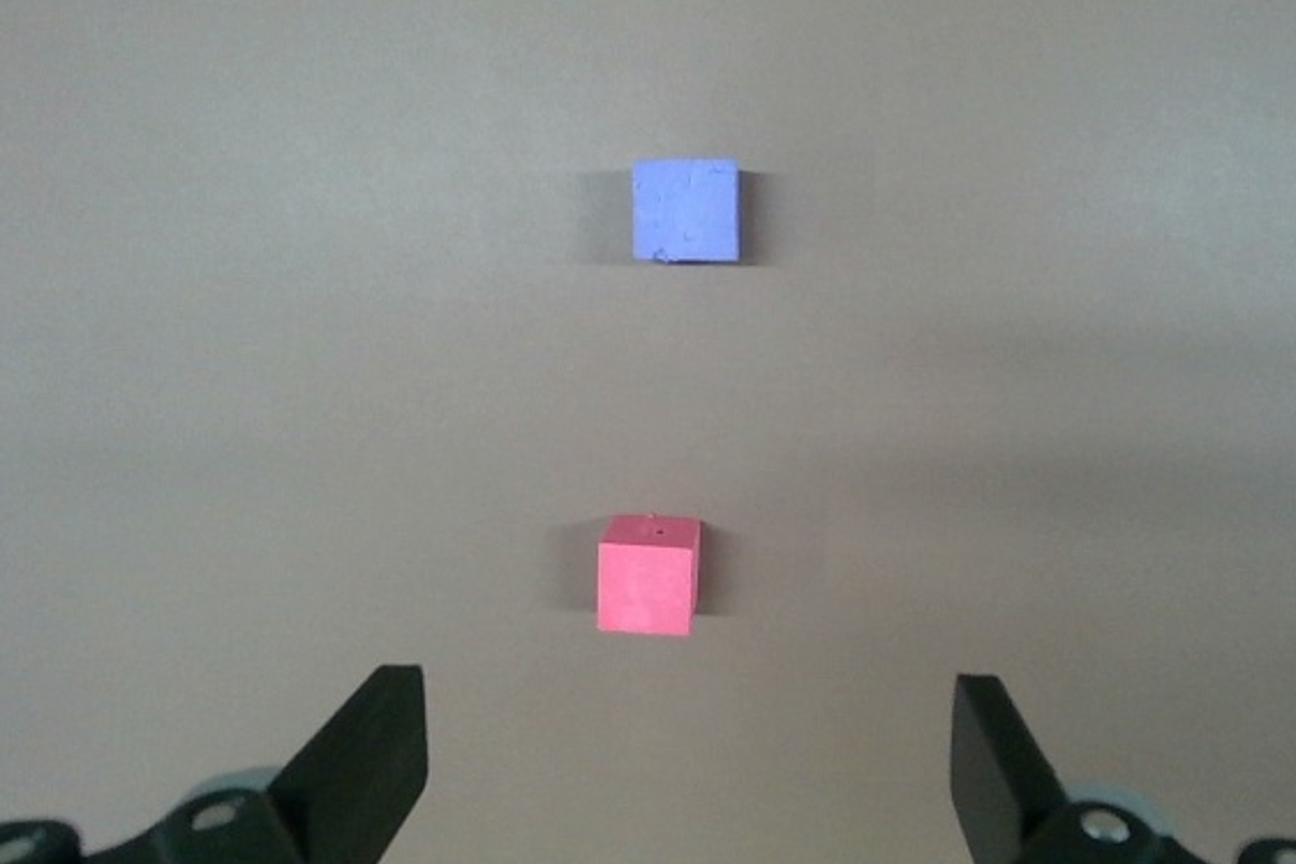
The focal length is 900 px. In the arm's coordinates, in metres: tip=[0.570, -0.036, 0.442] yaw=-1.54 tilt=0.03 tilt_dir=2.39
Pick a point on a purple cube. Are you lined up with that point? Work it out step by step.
Purple cube: at (691, 209)
Where the gripper would land: (747, 405)
Offset right in the picture ~ -0.029 m
Offset up in the picture ~ 0.126 m
Picture right, in the arm's axes = (cos(yaw), sin(yaw)) = (cos(-1.54), sin(-1.54)) = (0.031, -1.000)
Picture up, in the arm's axes = (-sin(yaw), cos(yaw)) = (1.000, 0.031)
Move = offset right * picture right + offset up * picture up = -0.029 * (0.031, -1.000) + 0.126 * (1.000, 0.031) = (0.125, 0.033) m
New position = tip + move = (0.570, -0.036) + (0.125, 0.033) = (0.695, -0.003) m
Distance to move = sqrt(0.125**2 + 0.033**2) = 0.129 m
Lined up (within 0.02 m)? 0.129 >= 0.02, so no
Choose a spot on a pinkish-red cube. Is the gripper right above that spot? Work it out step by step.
Pinkish-red cube: at (650, 576)
Where the gripper would land: (747, 405)
Offset right in the picture ~ -0.061 m
Offset up in the picture ~ -0.101 m
Picture right, in the arm's axes = (cos(yaw), sin(yaw)) = (cos(-1.54), sin(-1.54)) = (0.031, -1.000)
Picture up, in the arm's axes = (-sin(yaw), cos(yaw)) = (1.000, 0.031)
Move = offset right * picture right + offset up * picture up = -0.061 * (0.031, -1.000) + (-0.101) * (1.000, 0.031) = (-0.103, 0.058) m
New position = tip + move = (0.570, -0.036) + (-0.103, 0.058) = (0.467, 0.022) m
Distance to move = sqrt((-0.103)**2 + 0.058**2) = 0.118 m
Lined up (within 0.02 m)? 0.118 >= 0.02, so no
